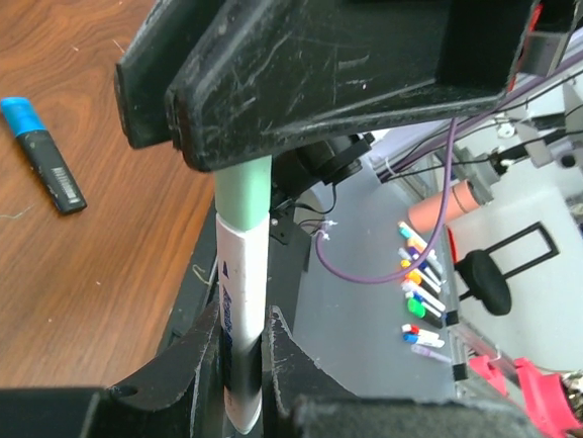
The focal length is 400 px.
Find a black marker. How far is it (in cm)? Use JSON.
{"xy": [35, 141], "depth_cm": 32.2}
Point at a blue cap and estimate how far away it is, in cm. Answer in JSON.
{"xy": [18, 110], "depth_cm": 32.2}
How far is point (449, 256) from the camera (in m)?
0.93
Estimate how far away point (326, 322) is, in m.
0.51
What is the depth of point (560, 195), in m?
2.37
